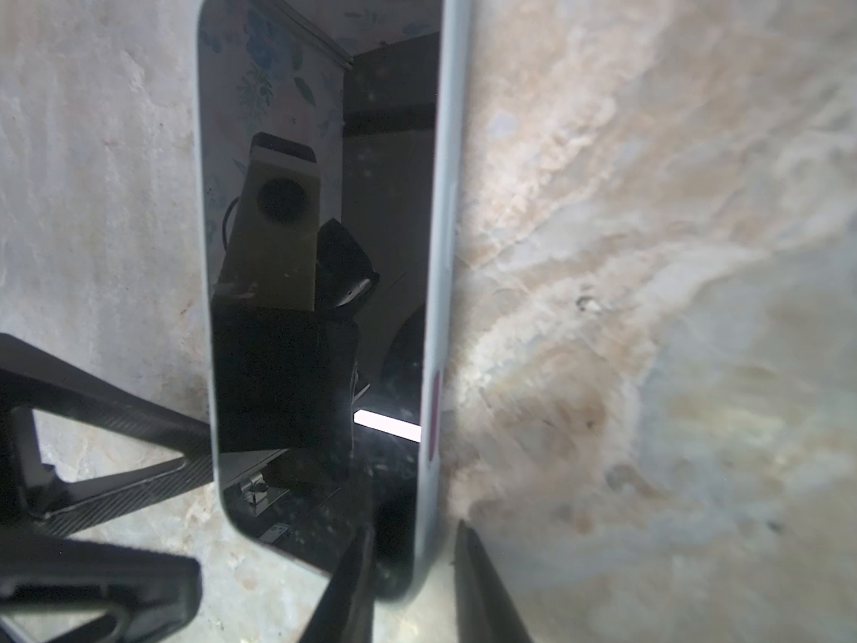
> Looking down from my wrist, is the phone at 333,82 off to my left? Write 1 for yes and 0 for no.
1
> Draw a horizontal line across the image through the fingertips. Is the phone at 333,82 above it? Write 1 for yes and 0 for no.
1.
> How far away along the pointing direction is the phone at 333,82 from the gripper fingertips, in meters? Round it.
The phone at 333,82 is 0.05 m ahead.
